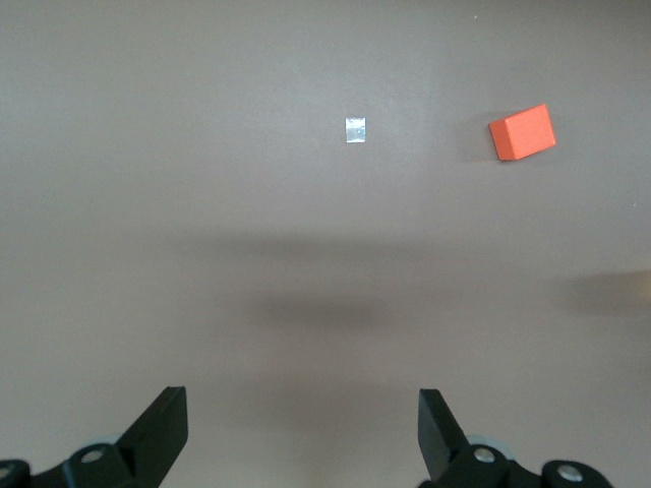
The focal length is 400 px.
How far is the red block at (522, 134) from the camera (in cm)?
45.5
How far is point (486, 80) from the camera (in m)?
0.487
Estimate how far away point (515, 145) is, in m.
0.454
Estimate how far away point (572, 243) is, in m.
0.526
